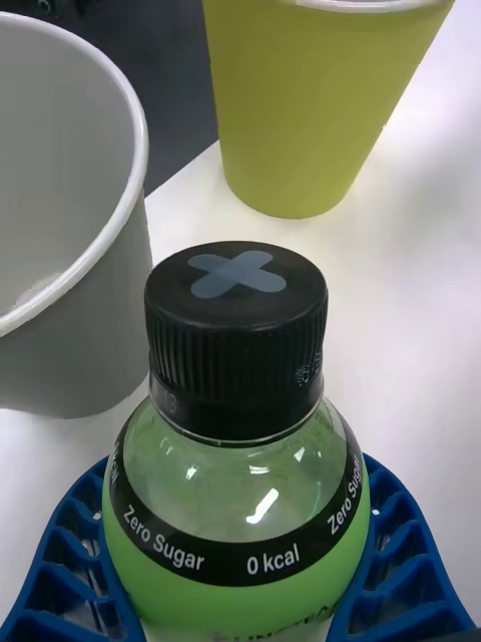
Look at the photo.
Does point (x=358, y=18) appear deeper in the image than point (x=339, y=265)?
No
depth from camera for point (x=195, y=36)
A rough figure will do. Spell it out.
One hundred seventy-four centimetres
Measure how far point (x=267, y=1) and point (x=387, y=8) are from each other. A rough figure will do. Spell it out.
Seven centimetres
